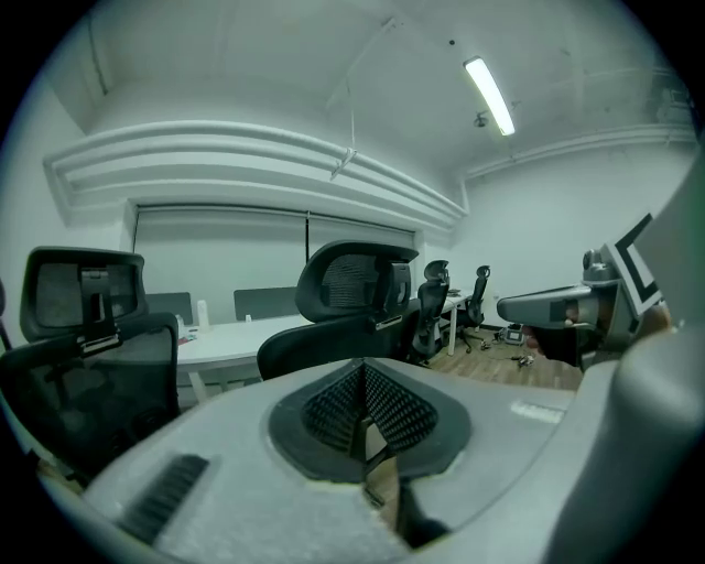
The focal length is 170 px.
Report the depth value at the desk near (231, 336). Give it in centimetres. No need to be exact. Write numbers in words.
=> eighty-five centimetres
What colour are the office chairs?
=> The office chairs are black.
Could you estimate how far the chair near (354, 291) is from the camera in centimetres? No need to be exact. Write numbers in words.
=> thirty-five centimetres
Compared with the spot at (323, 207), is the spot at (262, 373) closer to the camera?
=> yes
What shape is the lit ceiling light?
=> It is a long, narrow rectangle.
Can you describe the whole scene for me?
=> This is a wide fisheye view of an office-like room with pale walls, pipes running along the upper wall and a lit lamp on the ceiling. Several office chairs with headrests stand by the desks, and there is a wood-look floor on the right. Parts of a gripper fill the foreground, and another device with a black-and-white marker is at the right.
